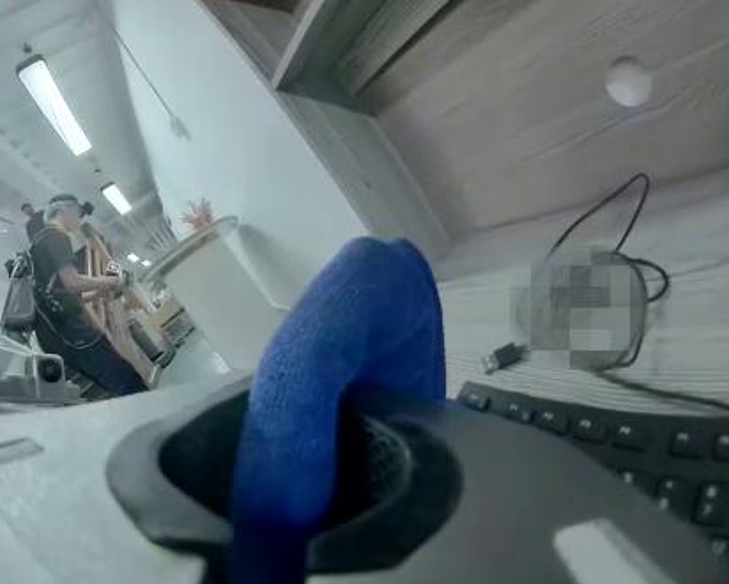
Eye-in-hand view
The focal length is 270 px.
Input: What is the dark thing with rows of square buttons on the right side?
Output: It is a black computer keyboard.
Input: How far back from the lens is the cloth at (337, 374) in m? Answer in JSON.
Output: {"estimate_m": 0.082}
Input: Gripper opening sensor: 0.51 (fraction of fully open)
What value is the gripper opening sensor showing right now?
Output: 0.51 of fully open
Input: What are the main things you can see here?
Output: Blue cloth, keyboard, cable, person, ceiling lights
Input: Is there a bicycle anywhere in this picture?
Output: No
